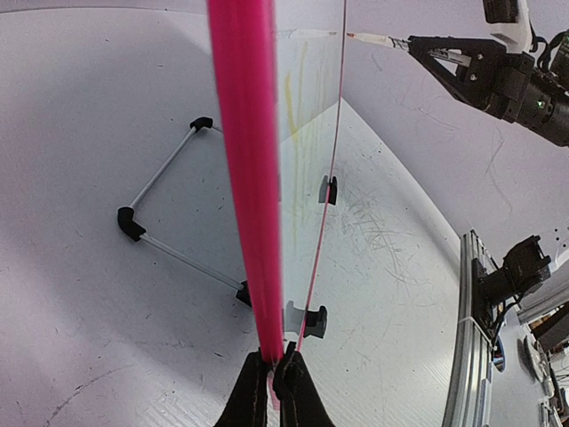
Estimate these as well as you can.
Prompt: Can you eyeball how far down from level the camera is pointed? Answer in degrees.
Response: 38°

